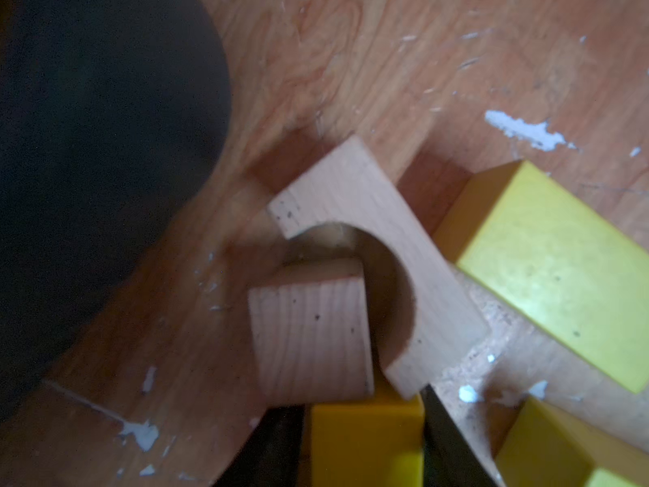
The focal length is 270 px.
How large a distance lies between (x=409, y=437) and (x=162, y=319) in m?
0.09

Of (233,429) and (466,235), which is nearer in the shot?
(466,235)

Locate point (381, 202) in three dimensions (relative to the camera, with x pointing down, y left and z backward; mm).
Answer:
(-9, -14, -65)

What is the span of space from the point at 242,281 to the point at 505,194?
8.6 centimetres

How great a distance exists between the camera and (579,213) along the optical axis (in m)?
0.06

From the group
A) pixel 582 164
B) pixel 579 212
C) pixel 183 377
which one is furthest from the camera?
pixel 183 377

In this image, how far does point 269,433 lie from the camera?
7.3 centimetres

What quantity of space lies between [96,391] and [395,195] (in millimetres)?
127

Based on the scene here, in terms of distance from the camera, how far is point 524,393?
0.309 feet

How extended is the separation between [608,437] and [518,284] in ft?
0.27

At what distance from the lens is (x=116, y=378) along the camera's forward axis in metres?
0.11

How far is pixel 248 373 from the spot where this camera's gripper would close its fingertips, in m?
0.04

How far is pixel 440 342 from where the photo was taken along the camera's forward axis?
0.07 meters

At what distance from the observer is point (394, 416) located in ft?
0.22

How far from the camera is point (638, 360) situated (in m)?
0.06

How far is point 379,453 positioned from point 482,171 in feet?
0.28

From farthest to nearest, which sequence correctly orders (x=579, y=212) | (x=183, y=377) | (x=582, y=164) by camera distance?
1. (x=183, y=377)
2. (x=582, y=164)
3. (x=579, y=212)

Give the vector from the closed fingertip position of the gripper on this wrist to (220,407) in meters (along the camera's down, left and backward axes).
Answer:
(0.009, 0.049, -0.012)

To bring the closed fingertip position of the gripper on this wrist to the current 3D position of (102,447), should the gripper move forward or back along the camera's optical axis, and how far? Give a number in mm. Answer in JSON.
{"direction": "forward", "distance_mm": 18}

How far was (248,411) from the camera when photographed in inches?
4.20

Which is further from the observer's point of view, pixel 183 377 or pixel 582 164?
pixel 183 377

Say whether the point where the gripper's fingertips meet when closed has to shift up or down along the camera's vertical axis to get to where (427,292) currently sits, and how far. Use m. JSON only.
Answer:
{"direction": "up", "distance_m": 0.037}

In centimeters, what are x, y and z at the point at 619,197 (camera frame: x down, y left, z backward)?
(-1.5, -10.3, -8.3)

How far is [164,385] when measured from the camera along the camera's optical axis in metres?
0.11

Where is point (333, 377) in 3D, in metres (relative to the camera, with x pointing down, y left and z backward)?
(0.032, -0.003, -0.071)

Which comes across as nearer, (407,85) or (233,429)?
(407,85)

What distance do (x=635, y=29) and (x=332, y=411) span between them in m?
0.15
